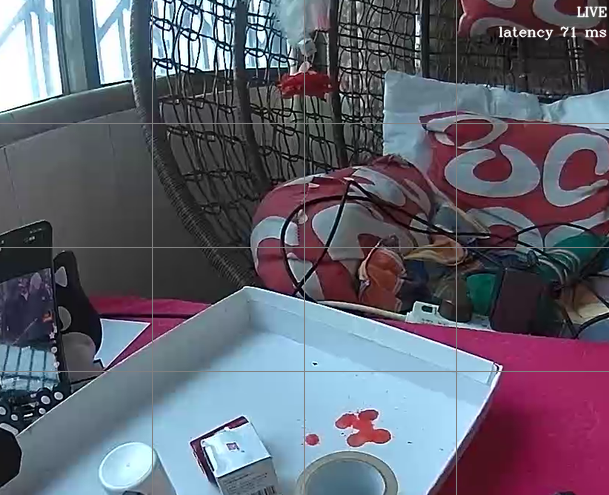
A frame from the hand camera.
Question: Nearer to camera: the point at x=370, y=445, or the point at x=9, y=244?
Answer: the point at x=370, y=445

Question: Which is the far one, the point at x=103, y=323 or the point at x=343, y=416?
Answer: the point at x=103, y=323

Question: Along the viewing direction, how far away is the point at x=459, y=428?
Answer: 27.8 centimetres

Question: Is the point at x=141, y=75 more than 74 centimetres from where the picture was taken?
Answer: no

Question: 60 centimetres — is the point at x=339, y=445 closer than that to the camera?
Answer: yes

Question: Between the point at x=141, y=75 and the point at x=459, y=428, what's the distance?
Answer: 50.4 centimetres

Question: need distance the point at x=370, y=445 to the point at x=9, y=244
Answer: 34.8 centimetres

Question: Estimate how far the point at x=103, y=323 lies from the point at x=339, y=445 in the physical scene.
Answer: 33.1 centimetres

